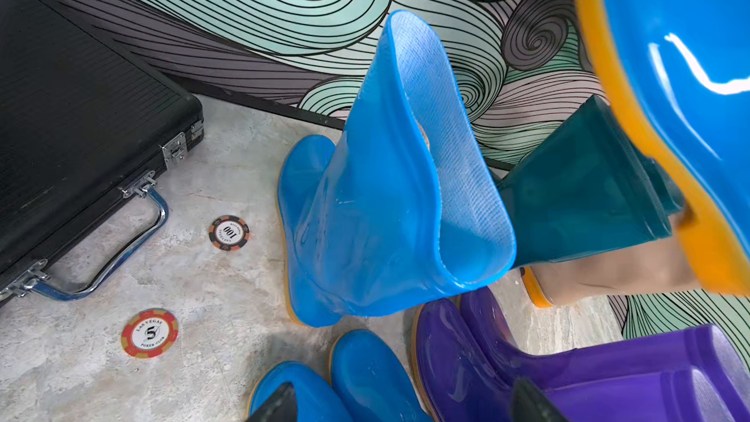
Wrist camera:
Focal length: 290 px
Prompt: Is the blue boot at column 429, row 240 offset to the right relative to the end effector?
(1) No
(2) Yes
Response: 2

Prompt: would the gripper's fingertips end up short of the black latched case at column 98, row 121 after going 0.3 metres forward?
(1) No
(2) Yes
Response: 1

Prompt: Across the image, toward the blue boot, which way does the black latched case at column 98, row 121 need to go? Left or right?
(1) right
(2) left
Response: 1

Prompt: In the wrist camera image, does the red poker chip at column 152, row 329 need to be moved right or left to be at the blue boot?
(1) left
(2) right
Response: 2

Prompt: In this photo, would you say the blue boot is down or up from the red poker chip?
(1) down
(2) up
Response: 2

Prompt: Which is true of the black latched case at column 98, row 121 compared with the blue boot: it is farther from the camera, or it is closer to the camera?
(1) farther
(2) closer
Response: 1

